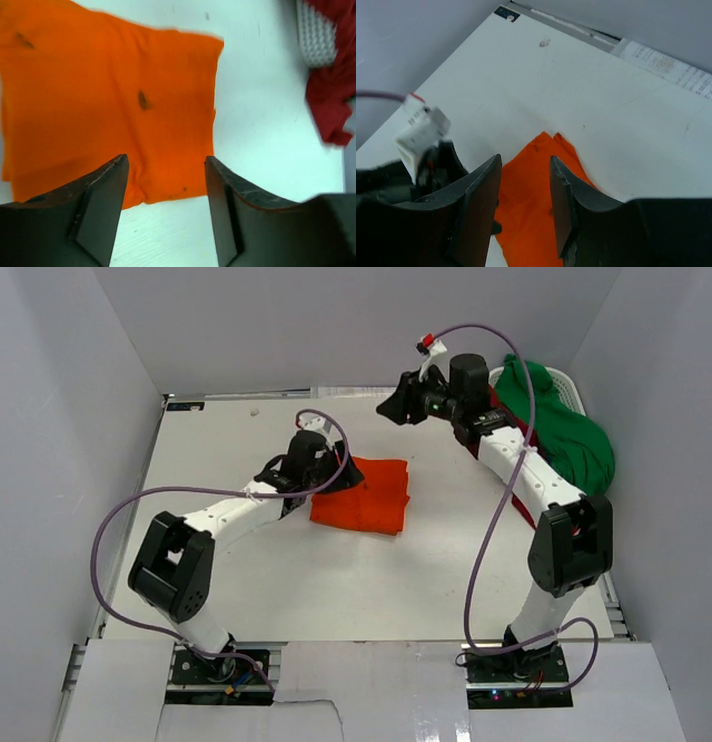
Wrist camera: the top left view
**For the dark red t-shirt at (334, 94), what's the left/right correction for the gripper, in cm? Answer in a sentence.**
Lining my fingers up with the dark red t-shirt at (334, 94) takes a sideways move of 31.4 centimetres to the right.

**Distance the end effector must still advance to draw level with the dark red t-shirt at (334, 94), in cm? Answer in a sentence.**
The axial distance from the jaws to the dark red t-shirt at (334, 94) is 24.6 centimetres.

